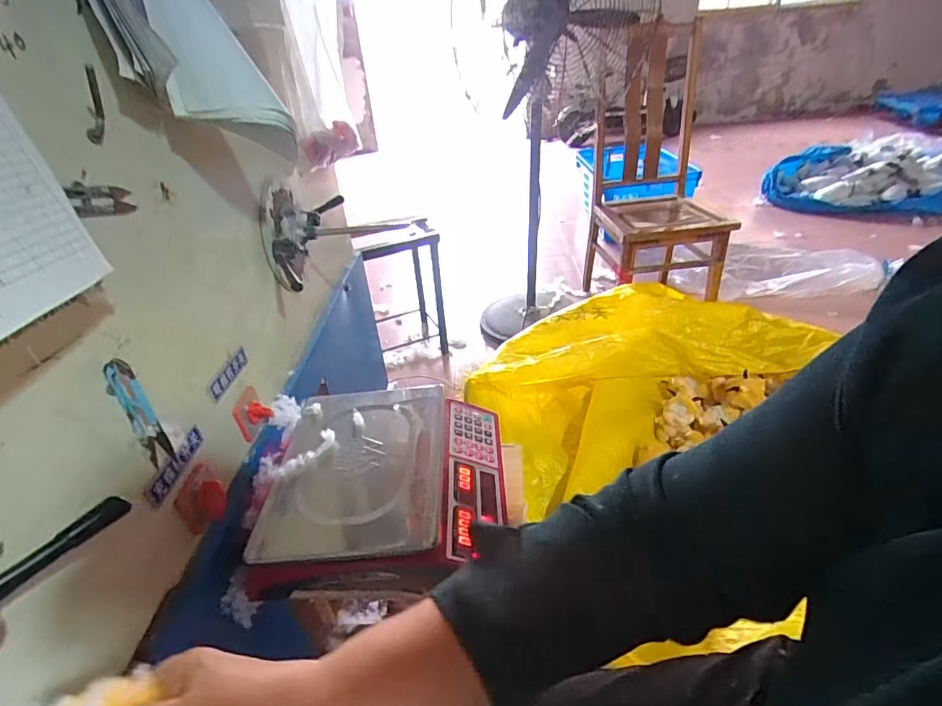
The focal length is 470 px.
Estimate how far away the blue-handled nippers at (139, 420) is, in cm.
45.3
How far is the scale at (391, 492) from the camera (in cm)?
66.9
